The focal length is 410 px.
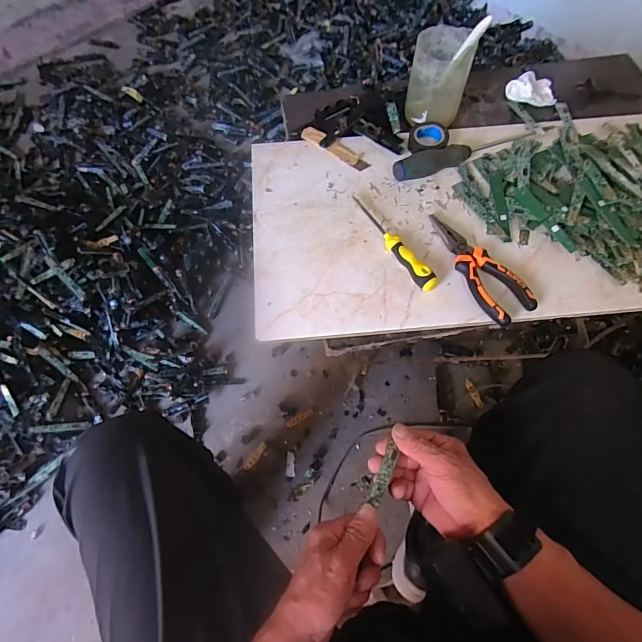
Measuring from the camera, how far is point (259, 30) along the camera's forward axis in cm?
126.2

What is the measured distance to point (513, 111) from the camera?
22.98 inches

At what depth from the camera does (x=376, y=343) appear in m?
0.453

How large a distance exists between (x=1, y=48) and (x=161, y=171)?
609 millimetres

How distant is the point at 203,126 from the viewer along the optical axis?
112.3 centimetres

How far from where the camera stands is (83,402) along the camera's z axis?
838 millimetres

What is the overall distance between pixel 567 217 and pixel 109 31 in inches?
56.70

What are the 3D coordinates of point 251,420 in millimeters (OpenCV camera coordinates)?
(-141, 202, 834)

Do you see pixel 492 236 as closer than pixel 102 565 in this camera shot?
No

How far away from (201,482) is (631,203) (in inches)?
21.74

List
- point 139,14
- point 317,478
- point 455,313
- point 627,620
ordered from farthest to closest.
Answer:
point 139,14
point 317,478
point 455,313
point 627,620

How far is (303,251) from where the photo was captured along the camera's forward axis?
0.484 m

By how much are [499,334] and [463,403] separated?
0.177m

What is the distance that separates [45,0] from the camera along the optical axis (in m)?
1.125

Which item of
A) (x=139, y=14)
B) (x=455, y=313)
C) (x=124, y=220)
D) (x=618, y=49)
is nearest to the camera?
(x=455, y=313)

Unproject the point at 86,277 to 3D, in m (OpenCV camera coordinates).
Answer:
(-0.483, -0.090, 0.848)

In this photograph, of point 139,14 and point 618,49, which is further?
point 139,14

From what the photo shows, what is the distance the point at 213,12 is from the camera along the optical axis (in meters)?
1.298

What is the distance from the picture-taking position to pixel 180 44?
124.9 cm

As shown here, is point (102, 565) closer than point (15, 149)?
Yes

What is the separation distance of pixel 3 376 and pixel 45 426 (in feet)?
0.392

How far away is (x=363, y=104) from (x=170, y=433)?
1.605 feet

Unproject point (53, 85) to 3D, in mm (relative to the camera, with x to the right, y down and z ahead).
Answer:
(-762, -670, 1169)
